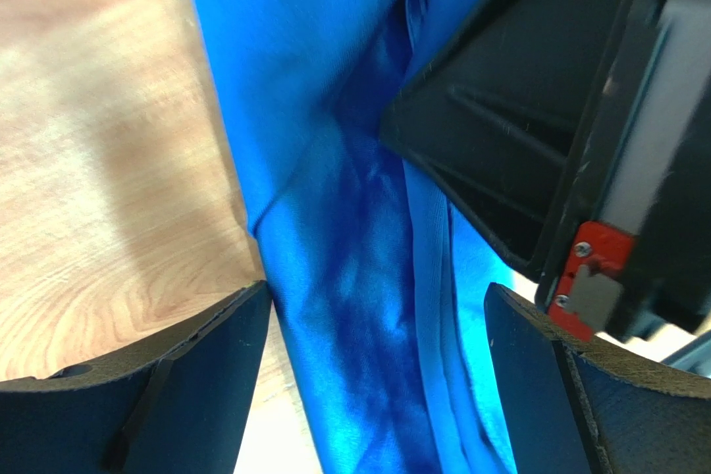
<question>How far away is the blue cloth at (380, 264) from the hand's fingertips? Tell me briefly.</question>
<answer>About 1.6 centimeters straight-line.</answer>
